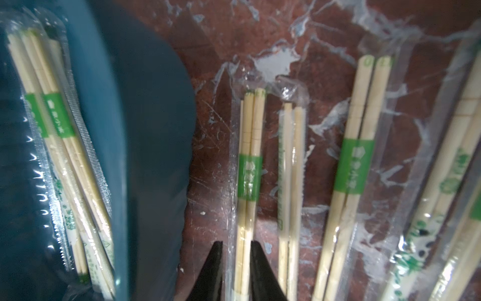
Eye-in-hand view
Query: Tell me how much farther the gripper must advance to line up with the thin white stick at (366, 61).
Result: 0.9 in
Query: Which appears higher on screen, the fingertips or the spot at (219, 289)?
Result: The fingertips
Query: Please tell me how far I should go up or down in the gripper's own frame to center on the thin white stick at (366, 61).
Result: Up 3.5 in
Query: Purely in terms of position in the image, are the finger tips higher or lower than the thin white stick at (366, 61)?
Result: Lower
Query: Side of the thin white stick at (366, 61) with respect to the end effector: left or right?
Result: Right
